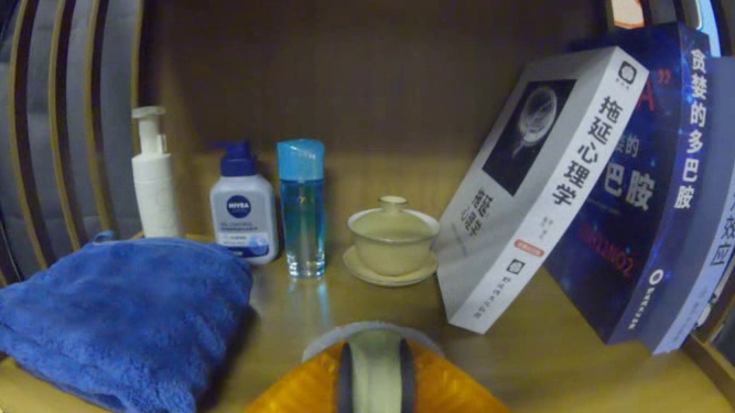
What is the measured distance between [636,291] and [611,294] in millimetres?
30

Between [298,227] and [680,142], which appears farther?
[298,227]

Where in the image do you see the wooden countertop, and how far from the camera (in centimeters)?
(576, 371), 19.4 centimeters

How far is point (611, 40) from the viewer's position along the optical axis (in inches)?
8.18

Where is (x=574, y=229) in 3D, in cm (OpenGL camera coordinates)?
(19.0, -2.4, -29.2)

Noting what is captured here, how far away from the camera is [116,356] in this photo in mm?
130

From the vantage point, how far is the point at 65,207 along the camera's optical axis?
0.784ft

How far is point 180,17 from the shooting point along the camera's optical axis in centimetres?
32.2

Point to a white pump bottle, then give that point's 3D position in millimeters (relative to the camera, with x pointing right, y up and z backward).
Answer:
(153, 173), at (-207, 37, -305)

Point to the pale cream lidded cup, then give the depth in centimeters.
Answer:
[391, 238], 29.0 centimeters

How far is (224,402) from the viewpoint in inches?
6.81

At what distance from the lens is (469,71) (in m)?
0.344

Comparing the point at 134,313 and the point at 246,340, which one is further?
the point at 246,340

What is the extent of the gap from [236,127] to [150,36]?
0.580ft

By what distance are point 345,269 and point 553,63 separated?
29.8 cm

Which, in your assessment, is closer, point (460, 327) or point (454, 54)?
point (460, 327)

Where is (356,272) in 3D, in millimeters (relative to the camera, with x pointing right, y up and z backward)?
(-10, -67, -316)

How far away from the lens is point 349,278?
33.6cm

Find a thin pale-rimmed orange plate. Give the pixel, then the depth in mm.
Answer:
[306, 401], 89 mm

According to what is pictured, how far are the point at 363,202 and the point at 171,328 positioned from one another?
26.8 cm

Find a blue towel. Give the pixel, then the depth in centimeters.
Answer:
(126, 321), 15.9 centimeters

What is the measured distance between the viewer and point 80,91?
9.57 inches
